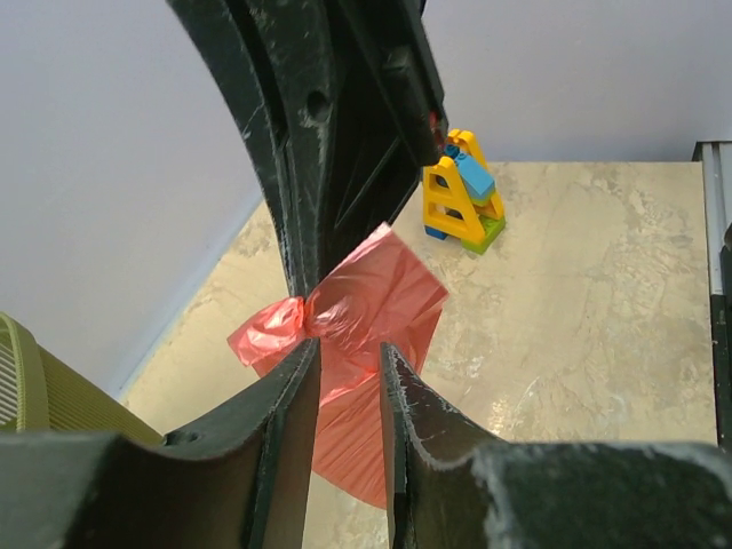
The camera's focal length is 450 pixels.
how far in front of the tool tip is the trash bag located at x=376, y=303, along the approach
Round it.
2 cm
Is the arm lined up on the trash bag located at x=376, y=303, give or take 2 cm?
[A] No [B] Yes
B
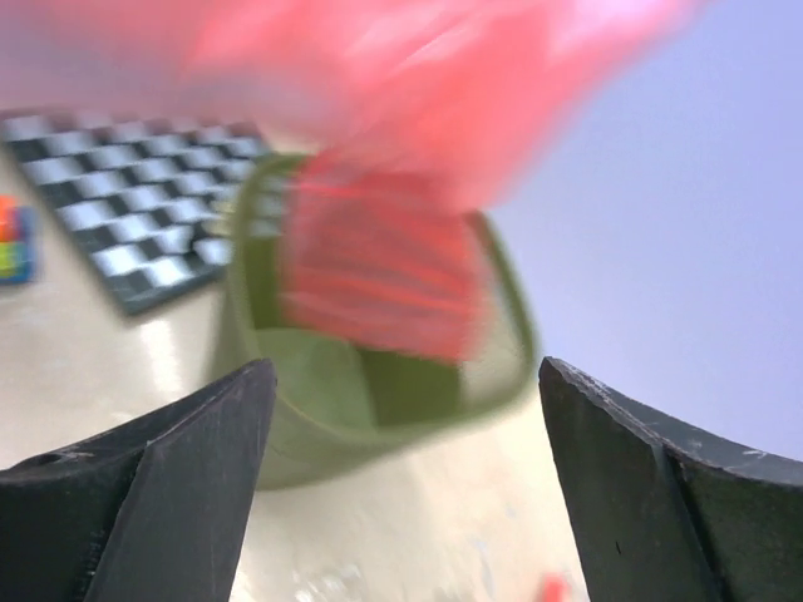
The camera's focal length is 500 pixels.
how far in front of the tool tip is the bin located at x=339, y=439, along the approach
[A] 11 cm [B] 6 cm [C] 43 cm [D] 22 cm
B
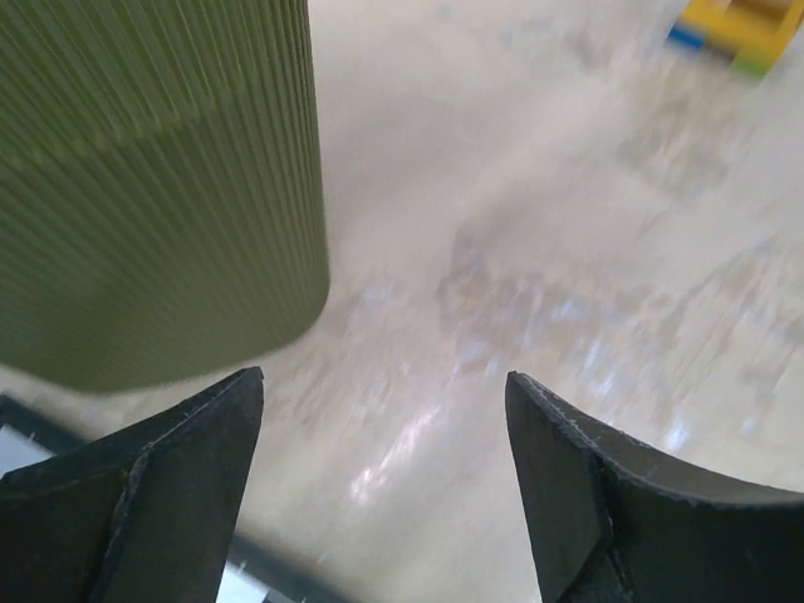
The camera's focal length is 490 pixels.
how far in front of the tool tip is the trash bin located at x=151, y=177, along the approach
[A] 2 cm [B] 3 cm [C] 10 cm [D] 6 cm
D
